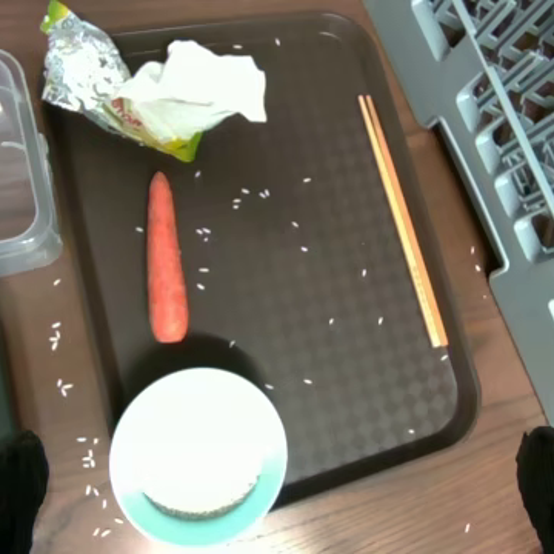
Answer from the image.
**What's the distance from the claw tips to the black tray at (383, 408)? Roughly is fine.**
344 millimetres

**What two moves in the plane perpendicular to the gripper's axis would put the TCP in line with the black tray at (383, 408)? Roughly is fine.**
right: 84 millimetres and down: 211 millimetres

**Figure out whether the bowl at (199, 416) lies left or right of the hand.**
left

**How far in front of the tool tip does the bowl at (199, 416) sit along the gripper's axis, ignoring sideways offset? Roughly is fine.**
212 millimetres

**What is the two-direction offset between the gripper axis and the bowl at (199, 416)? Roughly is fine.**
left: 61 millimetres and down: 179 millimetres

